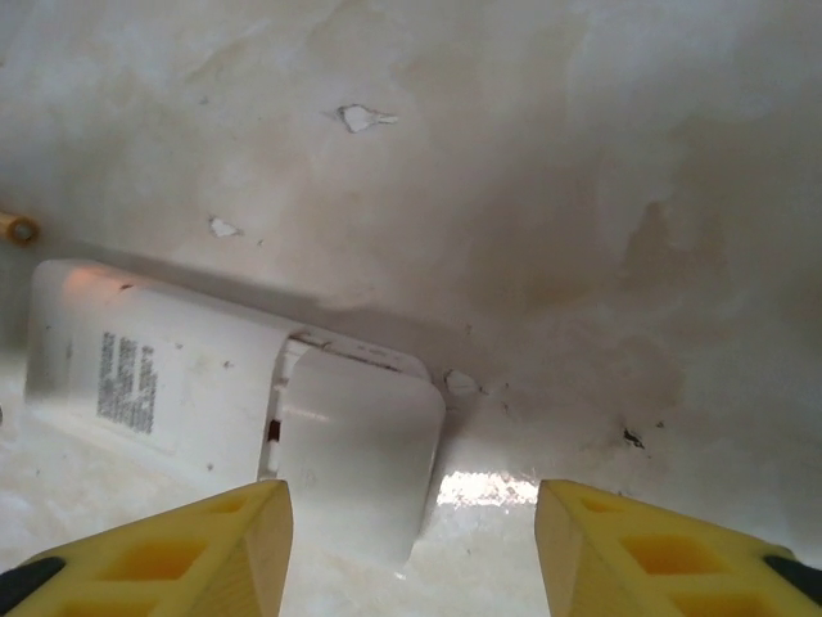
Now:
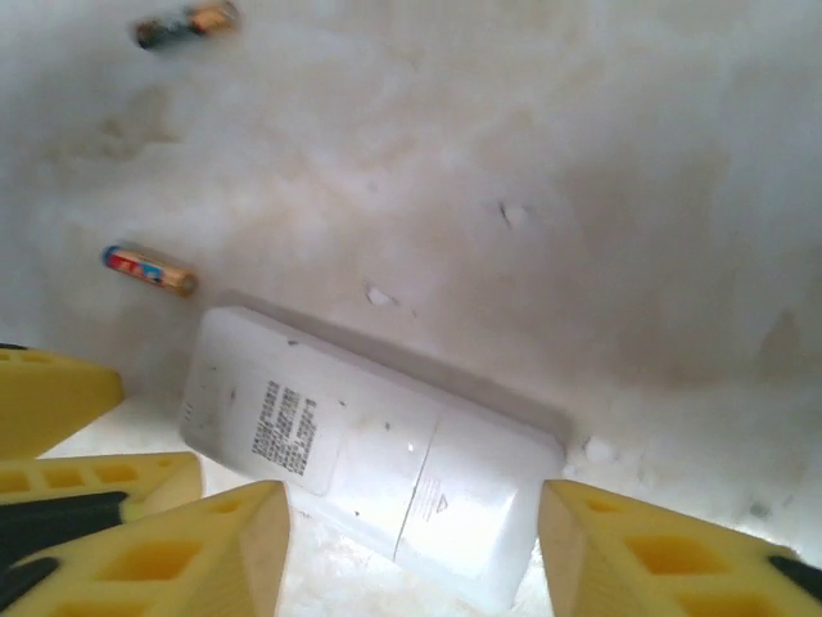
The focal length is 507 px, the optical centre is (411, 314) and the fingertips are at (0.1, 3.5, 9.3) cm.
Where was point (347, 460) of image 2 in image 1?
[192, 408]
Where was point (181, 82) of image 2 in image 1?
out of view
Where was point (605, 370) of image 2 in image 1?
[461, 291]
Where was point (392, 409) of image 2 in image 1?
[233, 346]
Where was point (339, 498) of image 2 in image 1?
[190, 452]
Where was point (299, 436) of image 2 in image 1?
[142, 389]
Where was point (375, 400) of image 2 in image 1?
[214, 338]
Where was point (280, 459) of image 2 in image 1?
[126, 419]
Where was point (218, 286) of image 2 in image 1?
[62, 236]
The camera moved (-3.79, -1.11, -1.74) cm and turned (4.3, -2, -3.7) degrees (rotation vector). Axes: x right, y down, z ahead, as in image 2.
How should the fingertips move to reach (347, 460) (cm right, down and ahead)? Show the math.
In image 1: (192, 408)
Lens distortion: small
Corrected for the turn = (192, 408) rotated by (-4.3, 2, 3.7) degrees = (203, 432)
Shift in x = 203 - 347 = -144 px
Pixels from centre = 203 - 411 = -208 px
Depth = (focal length × move right - pixels from centre × move ahead) / shift = (507 × (-3.79) - (-208) × (-1.74)) / (-144) = (-1921.53 - 361.92) / (-144) = -2283.45 / (-144) = 15.9 cm
Right of the camera = (x - centre x) × depth / focal length = (347 - 411) × 15.9 / 507 = -2.0 cm
Down from the camera = (y - centre y) × depth / focal length = (460 - 314) × 15.9 / 507 = 4.6 cm
From the fingertips = (right, down, depth) - fingertips = (-2.0, 4.6, 15.9) - (0.1, 3.5, 9.3) = (-2.1, 1.1, 6.6) cm
Would the fingertips close on that exact spot? no
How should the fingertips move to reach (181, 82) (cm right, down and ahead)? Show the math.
In image 1: out of view, so can't triangulate
Depth ≈ 19.6 cm
Right of the camera = (x - centre x) × depth / focal length = (181 - 411) × 19.6 / 507 = -8.9 cm
Down from the camera = (y - centre y) × depth / focal length = (82 - 314) × 19.6 / 507 = -9.0 cm
From the fingertips = (right, down, depth) - fingertips = (-8.9, -9.0, 19.6) - (0.1, 3.5, 9.3) = (-9.0, -12.5, 10.3) cm
Would the fingertips close on that exact spot? no
